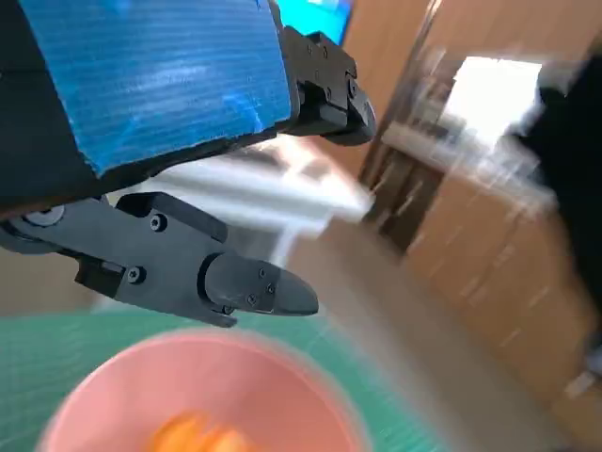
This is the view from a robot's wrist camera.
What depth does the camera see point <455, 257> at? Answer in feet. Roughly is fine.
Somewhere near 8ft.
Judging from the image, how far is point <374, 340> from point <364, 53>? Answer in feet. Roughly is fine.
I'd say 9ft.
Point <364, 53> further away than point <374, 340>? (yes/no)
yes
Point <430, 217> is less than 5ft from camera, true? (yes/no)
no
